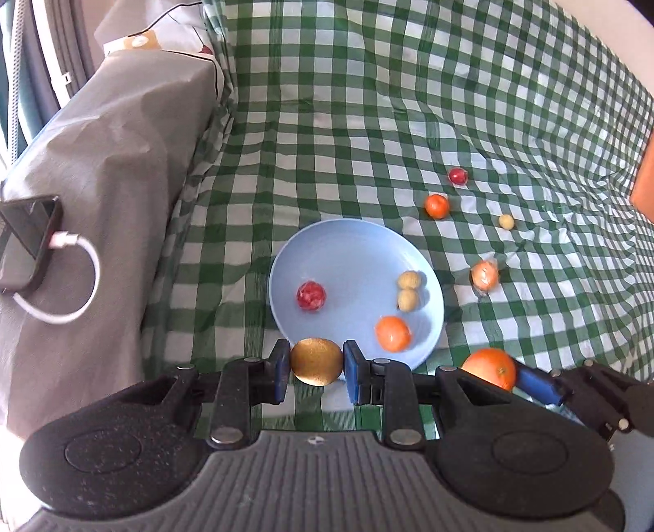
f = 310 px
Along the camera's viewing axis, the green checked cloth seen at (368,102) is 0.506 metres out.
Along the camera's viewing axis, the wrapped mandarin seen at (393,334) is 0.300 metres out.
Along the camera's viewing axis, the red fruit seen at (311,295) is 0.312 metres out.
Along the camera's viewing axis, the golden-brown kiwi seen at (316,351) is 0.129 metres out.
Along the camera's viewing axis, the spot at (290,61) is 0.460 metres out.
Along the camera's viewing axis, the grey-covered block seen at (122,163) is 0.224 metres out.
